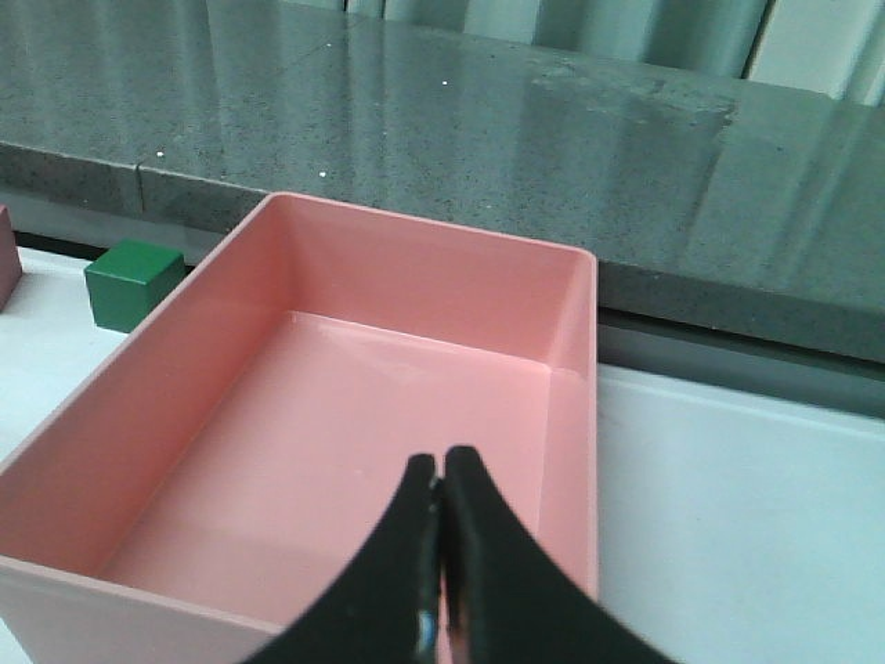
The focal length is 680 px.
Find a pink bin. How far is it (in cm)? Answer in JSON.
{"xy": [213, 476], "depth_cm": 40.3}
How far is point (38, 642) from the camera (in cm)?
28.2
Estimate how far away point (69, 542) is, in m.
0.318
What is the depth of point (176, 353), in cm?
38.6
